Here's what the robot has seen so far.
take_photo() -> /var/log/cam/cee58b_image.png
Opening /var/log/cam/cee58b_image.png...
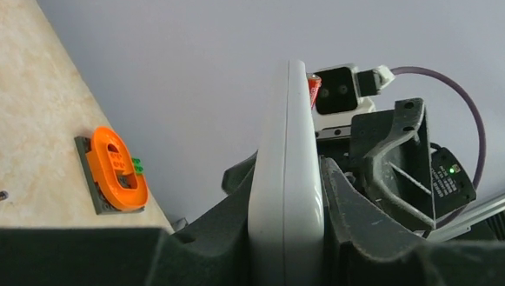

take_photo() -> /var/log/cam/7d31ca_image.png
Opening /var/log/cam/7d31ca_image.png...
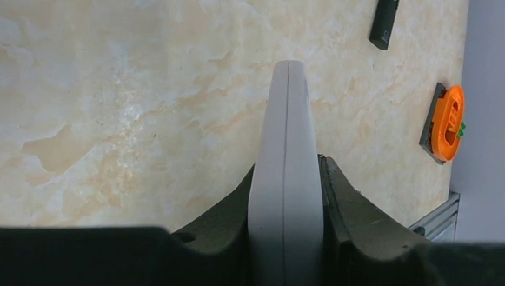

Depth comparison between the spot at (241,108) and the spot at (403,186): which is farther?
The spot at (403,186)
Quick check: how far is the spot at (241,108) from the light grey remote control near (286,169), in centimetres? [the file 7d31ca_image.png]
About 28.0 cm
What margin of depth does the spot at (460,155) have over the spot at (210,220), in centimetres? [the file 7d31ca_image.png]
About 76.1 cm
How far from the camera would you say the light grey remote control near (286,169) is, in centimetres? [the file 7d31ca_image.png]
About 9.2 cm
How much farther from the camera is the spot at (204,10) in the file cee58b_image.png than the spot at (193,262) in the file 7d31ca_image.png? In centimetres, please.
69.9 cm
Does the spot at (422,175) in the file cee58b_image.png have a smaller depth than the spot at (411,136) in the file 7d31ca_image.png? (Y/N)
Y
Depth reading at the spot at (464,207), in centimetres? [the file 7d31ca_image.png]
About 86.4 cm
